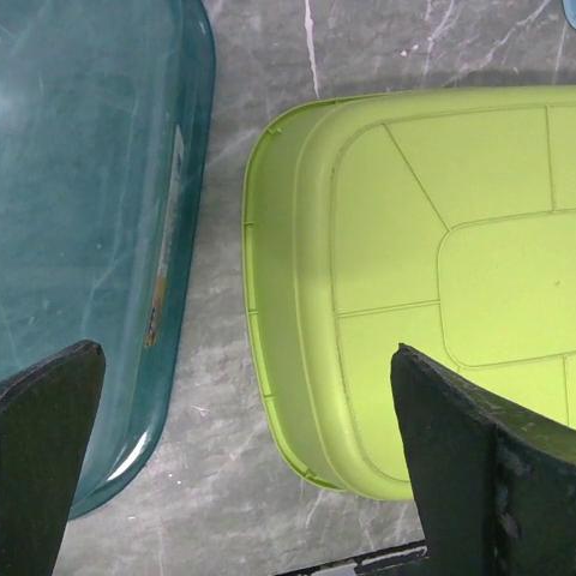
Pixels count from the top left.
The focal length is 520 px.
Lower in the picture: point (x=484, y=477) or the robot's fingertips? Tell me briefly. Point (x=484, y=477) is lower in the picture.
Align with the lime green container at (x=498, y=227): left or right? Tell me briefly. From what I can see, right.
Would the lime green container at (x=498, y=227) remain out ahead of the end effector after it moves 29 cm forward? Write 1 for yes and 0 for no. 0
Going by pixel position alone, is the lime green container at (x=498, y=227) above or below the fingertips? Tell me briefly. The lime green container at (x=498, y=227) appears above the fingertips in the 2D image.
